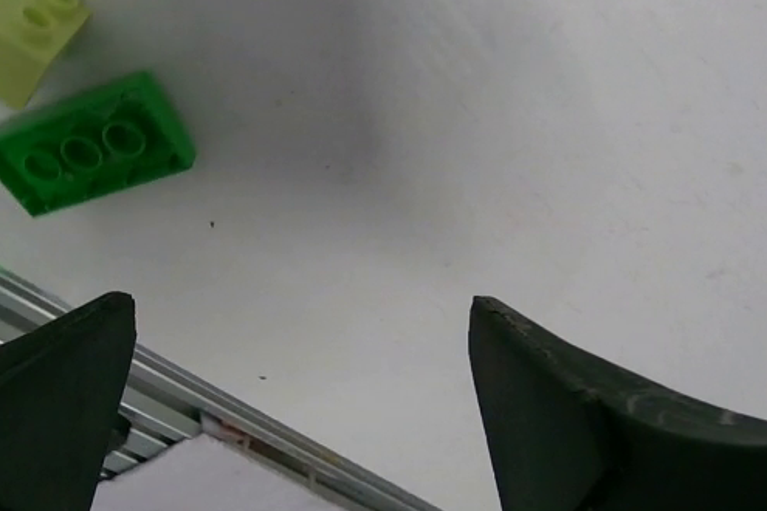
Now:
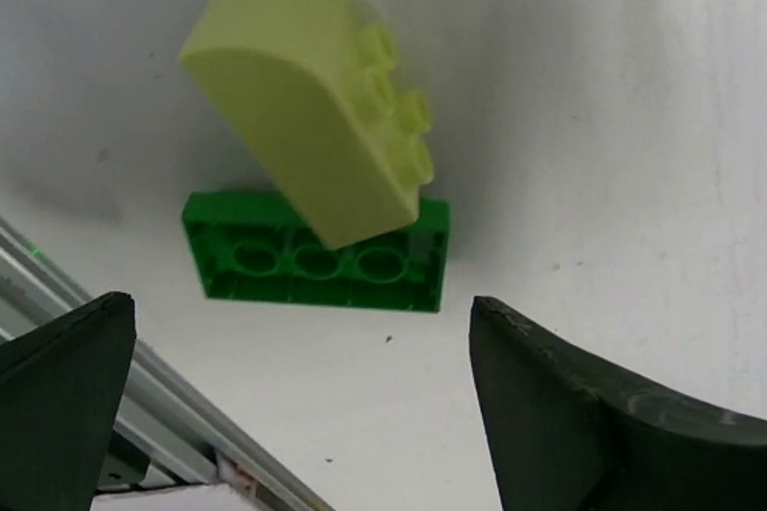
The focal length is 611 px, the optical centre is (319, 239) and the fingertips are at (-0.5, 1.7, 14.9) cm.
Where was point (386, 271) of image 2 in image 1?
[131, 145]
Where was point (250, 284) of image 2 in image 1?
[53, 193]
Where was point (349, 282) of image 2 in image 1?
[118, 165]
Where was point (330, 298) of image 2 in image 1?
[111, 184]
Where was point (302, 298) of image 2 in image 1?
[94, 192]
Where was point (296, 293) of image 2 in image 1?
[88, 189]
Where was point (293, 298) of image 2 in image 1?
[87, 194]
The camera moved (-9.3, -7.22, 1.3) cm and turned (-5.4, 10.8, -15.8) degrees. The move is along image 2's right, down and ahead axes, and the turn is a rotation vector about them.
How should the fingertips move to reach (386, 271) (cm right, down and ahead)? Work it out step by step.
Match in image 1: (131, 145)
Lens distortion: small
With the camera's turn undone = (131, 145) rotated by (5.4, -10.8, 15.8) degrees = (36, 6)
Shift in x = 36 − 386 = -350 px
Pixels from centre = 36 − 319 = -283 px
Depth = (focal length × move right − pixels from centre × move ahead) ÷ shift = (611 × (-9.3) − (-283) × 1.3) ÷ (-350) = (-5682.3 − (-367.9)) ÷ (-350) = -5314.4 ÷ (-350) = 15.2 cm
Right of the camera = (x − centre x) × depth ÷ focal length = (386 − 319) × 15.2 ÷ 611 = 1.7 cm
Down from the camera = (y − centre y) × depth ÷ focal length = (271 − 239) × 15.2 ÷ 611 = 0.8 cm
From the fingertips = (right, down, depth) − fingertips = (1.7, 0.8, 15.2) − (-0.5, 1.7, 14.9) = (2.2, -0.9, 0.3) cm
Between the fingers? maybe
